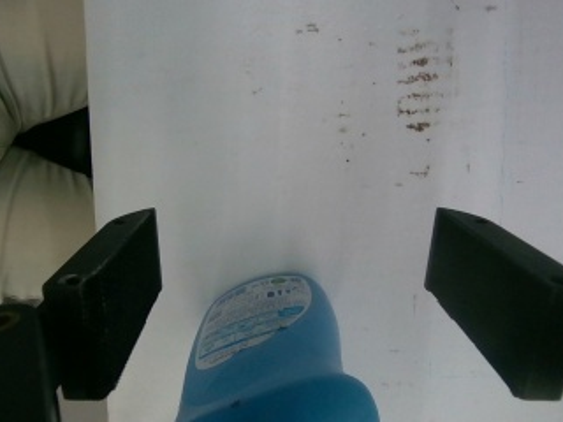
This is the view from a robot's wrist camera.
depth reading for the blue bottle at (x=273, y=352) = 166 millimeters.
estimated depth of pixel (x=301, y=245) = 285 millimeters.
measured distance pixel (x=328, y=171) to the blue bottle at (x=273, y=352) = 150 millimeters.
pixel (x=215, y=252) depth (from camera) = 283 millimeters.
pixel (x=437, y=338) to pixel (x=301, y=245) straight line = 125 millimeters.
